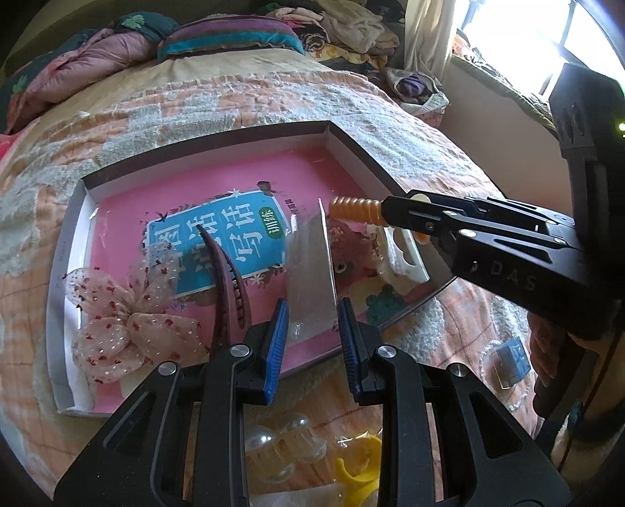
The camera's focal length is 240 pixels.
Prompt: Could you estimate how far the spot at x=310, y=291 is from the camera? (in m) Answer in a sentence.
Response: The spot at x=310, y=291 lies at roughly 0.146 meters from the camera.

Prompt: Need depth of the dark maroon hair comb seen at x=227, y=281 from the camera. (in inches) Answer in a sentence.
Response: In this image, the depth of the dark maroon hair comb seen at x=227, y=281 is roughly 5.2 inches.

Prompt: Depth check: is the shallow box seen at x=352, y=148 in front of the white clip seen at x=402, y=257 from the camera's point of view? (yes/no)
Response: no

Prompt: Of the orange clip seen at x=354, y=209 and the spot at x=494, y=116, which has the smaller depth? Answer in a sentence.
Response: Measured from the camera, the closer of the orange clip seen at x=354, y=209 and the spot at x=494, y=116 is the orange clip seen at x=354, y=209.

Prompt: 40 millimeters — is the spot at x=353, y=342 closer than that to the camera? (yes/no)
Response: no

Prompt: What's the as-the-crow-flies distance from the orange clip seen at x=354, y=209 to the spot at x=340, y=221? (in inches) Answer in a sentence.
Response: A string stretched from the orange clip seen at x=354, y=209 to the spot at x=340, y=221 would measure 0.6 inches.

